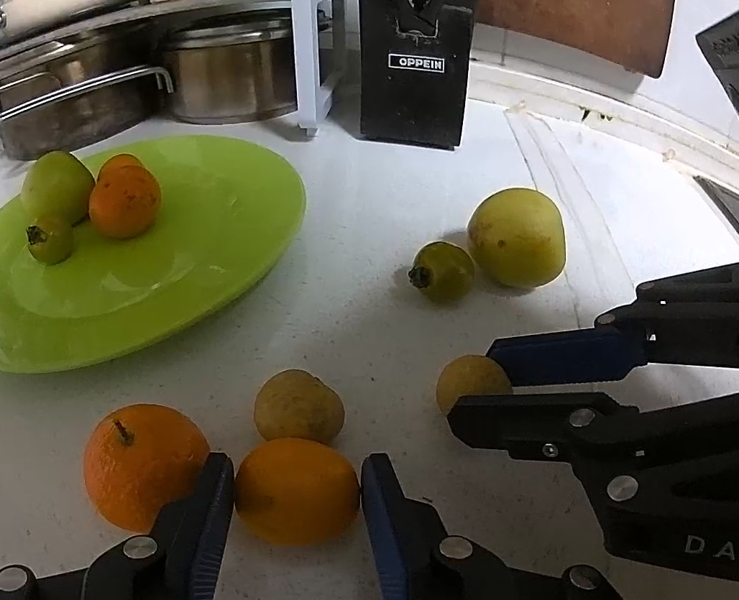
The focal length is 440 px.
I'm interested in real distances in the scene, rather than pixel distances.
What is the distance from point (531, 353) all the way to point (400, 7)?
26.8 cm

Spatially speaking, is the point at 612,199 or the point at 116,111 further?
the point at 116,111

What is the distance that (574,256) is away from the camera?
25.1cm

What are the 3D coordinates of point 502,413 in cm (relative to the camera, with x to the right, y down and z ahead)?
(4.0, 3.2, 12.5)

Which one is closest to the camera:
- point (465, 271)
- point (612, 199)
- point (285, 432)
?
point (285, 432)

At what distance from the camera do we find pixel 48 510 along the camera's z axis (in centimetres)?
11.3

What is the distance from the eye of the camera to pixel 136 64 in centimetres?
34.5

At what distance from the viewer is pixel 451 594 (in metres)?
0.066

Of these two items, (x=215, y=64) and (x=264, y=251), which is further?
(x=215, y=64)

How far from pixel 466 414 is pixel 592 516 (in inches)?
2.61

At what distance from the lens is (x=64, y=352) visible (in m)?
0.147

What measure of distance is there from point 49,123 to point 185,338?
31.8 centimetres

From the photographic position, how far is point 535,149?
37.6 cm

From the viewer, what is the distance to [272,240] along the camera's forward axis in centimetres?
20.6

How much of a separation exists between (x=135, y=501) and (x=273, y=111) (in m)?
0.366

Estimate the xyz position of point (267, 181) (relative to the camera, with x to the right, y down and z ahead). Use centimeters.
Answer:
(-5.8, -7.2, 25.3)

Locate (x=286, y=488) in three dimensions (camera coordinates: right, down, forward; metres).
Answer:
(-0.021, 0.049, 0.106)

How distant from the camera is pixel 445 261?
0.194m

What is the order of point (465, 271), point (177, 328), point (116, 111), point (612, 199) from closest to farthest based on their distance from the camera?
point (177, 328)
point (465, 271)
point (612, 199)
point (116, 111)

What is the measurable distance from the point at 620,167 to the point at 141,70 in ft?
1.514

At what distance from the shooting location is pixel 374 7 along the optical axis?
282 mm

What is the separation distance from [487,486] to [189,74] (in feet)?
1.266

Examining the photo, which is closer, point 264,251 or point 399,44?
point 264,251
